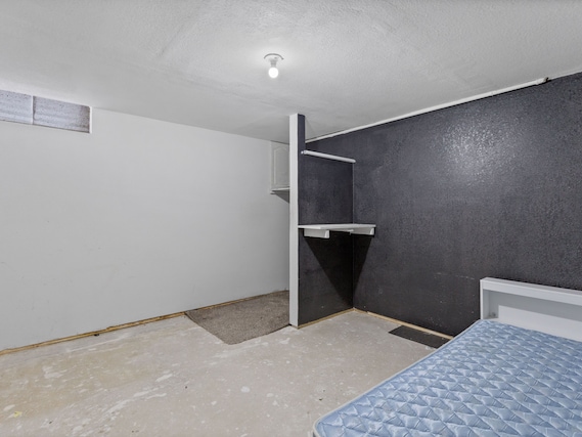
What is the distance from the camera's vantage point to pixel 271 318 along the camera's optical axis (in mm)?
3564

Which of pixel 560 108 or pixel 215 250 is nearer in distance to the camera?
pixel 560 108

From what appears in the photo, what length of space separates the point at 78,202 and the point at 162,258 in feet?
3.58

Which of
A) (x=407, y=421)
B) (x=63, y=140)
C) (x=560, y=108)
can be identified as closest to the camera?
(x=407, y=421)

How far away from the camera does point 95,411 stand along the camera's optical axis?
1.87 meters

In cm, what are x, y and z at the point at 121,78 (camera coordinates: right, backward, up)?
(-142, -240, 117)

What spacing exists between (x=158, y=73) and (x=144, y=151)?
1397 millimetres

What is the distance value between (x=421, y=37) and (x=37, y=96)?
343cm

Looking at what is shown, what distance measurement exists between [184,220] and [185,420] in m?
2.45

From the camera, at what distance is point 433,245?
3137 millimetres

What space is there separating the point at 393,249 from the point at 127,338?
3.11 meters

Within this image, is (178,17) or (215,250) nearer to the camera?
(178,17)

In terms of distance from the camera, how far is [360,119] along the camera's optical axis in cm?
351

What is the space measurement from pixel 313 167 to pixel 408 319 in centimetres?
208

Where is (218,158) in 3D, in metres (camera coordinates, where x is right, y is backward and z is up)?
(-1.03, -4.09, 0.86)

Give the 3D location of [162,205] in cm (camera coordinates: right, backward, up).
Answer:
(-162, -361, 17)

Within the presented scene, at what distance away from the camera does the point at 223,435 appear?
1.69m

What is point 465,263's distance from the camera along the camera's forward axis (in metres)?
2.90

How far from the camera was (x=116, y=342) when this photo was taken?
9.57ft

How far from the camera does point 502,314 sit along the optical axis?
256 cm

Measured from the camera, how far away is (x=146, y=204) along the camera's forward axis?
349 centimetres

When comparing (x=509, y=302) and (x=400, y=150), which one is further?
(x=400, y=150)

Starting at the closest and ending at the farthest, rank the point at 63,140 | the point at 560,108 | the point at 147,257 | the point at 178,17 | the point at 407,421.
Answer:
the point at 407,421, the point at 178,17, the point at 560,108, the point at 63,140, the point at 147,257
